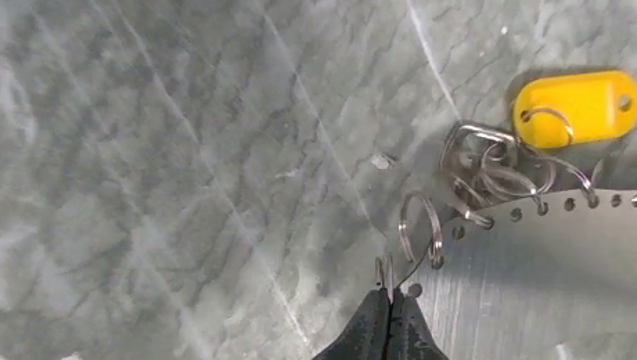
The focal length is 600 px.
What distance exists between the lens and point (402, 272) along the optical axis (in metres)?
0.19

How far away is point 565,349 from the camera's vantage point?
0.21 m

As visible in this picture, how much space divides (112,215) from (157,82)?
0.130 feet

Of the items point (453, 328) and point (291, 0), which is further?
point (453, 328)

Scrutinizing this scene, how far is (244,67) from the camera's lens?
0.18 metres

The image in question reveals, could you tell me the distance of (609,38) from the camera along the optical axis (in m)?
0.19

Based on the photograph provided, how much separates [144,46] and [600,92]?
0.453 ft

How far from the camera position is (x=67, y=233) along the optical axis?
0.18 meters

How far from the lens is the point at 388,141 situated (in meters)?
0.19

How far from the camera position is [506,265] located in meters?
0.19

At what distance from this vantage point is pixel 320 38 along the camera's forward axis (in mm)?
179

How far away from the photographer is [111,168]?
0.18 m

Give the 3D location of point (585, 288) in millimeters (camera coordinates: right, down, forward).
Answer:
(94, 38, 197)

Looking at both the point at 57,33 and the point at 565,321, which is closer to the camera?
the point at 57,33

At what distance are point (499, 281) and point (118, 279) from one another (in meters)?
0.12

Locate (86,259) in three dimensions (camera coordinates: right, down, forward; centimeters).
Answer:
(-6.5, 2.3, 18.2)

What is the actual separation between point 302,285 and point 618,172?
116 mm

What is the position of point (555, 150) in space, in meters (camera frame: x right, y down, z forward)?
(0.080, -0.010, 0.193)

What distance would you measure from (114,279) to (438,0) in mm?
126

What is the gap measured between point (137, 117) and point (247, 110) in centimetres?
2.9
